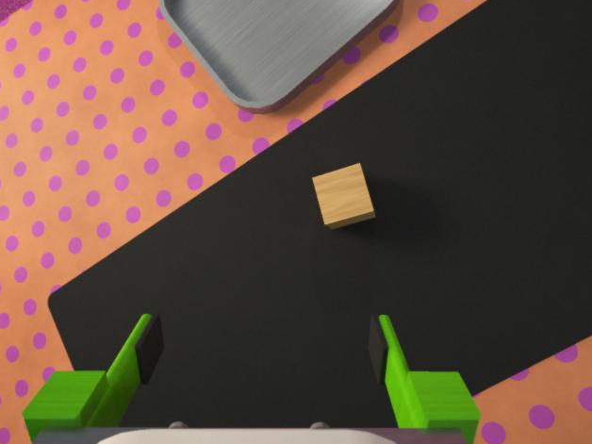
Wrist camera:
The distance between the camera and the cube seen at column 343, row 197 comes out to 308mm.
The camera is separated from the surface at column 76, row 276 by 404mm.
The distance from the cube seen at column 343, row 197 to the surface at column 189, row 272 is 168mm.
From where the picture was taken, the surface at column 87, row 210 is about 411mm away.
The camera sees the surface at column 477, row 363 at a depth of 309mm.
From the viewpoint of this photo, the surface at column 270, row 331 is 351mm away.
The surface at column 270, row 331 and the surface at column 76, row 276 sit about 214mm from each other.
